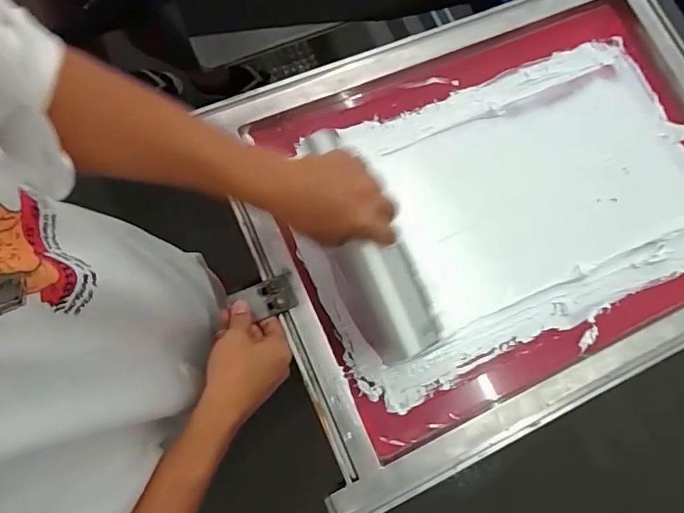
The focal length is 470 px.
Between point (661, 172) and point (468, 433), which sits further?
point (661, 172)

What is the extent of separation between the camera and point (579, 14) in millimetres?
627

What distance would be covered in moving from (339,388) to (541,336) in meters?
0.243

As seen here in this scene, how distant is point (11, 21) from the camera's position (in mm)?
307

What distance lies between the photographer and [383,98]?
59.3 cm

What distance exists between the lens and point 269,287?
504 mm

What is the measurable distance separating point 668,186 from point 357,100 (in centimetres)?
41.0

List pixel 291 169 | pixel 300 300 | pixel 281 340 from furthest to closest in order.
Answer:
pixel 300 300, pixel 281 340, pixel 291 169

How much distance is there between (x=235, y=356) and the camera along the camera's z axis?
43.3 cm

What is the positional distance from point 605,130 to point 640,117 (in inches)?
2.12

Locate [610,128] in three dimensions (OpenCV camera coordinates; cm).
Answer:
(35.1, -16.7, 60.1)

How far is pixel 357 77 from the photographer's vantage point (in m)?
0.575

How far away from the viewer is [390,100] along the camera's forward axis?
23.43 inches

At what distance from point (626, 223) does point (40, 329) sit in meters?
0.611

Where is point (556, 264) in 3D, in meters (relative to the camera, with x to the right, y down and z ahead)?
(0.259, 0.010, 0.557)

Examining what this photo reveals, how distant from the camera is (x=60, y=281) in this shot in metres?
0.251

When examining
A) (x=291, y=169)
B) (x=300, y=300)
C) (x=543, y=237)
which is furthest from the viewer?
(x=543, y=237)

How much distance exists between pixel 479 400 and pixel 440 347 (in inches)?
2.80

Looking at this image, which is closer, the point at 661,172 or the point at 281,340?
the point at 281,340

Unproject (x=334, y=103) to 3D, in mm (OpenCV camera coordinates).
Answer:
(-8, -190, 578)

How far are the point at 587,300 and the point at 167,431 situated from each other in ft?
1.585

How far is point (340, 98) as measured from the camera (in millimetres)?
577

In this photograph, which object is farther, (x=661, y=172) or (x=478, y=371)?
(x=661, y=172)
